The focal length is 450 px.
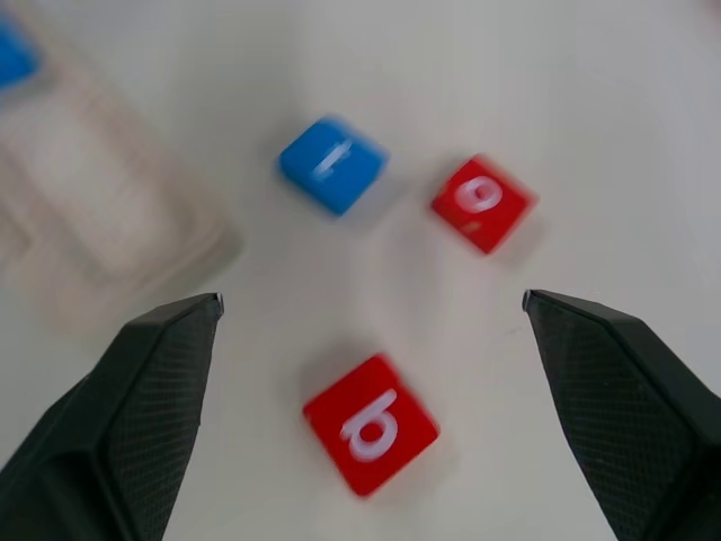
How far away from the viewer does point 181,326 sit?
0.080 metres

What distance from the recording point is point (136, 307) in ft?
0.472

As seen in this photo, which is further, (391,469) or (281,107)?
(281,107)

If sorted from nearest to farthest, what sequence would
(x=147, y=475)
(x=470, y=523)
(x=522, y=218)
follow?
1. (x=147, y=475)
2. (x=470, y=523)
3. (x=522, y=218)

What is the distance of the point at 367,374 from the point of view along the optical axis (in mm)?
143

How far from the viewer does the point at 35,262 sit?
14.7 cm

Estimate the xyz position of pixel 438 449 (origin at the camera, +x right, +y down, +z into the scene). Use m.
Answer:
(0.026, 0.055, 0.136)

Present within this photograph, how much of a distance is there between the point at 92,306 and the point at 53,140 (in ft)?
0.228

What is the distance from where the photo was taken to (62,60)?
177 mm

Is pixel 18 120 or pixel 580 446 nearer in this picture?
pixel 580 446

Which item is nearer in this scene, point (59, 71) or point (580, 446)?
point (580, 446)

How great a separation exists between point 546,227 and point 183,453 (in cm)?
15.3

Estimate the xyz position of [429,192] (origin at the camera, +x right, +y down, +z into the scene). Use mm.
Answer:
(30, -32, 178)

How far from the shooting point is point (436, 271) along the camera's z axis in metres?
0.165

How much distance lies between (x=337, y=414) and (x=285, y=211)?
7.6cm

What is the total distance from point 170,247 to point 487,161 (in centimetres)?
12.7

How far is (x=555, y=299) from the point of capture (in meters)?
0.093

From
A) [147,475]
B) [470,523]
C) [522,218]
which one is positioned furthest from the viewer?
[522,218]

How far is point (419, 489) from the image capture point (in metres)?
0.131

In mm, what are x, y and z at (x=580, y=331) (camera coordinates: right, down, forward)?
(42, 11, 82)

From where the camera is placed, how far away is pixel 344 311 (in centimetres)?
15.4

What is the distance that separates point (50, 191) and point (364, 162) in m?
0.115

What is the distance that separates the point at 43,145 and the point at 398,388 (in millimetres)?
156
